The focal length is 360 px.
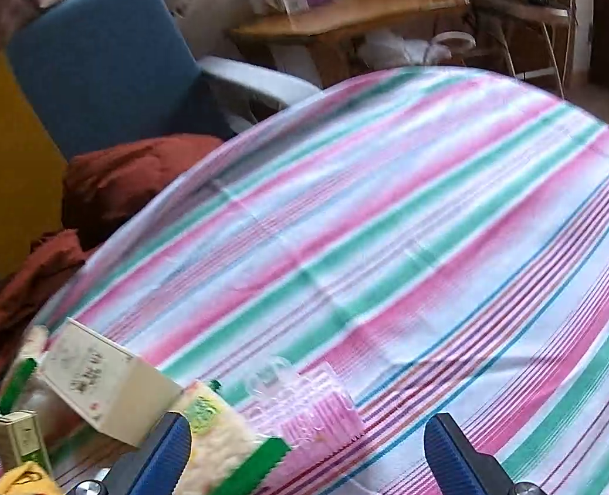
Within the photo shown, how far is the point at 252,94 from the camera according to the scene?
59.1 cm

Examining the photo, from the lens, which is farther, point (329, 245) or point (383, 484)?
point (329, 245)

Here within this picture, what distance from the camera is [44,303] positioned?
0.993 feet

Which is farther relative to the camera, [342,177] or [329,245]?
[342,177]

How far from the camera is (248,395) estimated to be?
0.665 ft

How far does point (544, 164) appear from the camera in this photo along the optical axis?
0.28 metres

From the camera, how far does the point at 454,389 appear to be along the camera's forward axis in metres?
0.17

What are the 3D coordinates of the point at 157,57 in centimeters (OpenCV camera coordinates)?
(-33.4, -46.0, 71.2)

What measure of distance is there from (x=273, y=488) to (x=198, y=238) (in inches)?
8.71

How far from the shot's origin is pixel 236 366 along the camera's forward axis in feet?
0.72

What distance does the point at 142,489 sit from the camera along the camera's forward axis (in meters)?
0.07

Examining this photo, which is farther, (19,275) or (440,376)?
(19,275)

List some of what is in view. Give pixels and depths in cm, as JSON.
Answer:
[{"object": "green-edged snack packet", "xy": [209, 471], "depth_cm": 11.9}, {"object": "small green carton", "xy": [19, 435], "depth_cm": 16.5}, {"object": "white carton", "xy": [104, 383], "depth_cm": 17.8}]

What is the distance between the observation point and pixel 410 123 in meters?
0.36

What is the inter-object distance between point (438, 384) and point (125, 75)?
852 mm

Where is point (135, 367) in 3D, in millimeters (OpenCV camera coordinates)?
(-98, 66, 183)

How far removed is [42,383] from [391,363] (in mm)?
255

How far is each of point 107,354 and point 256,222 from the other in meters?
0.17
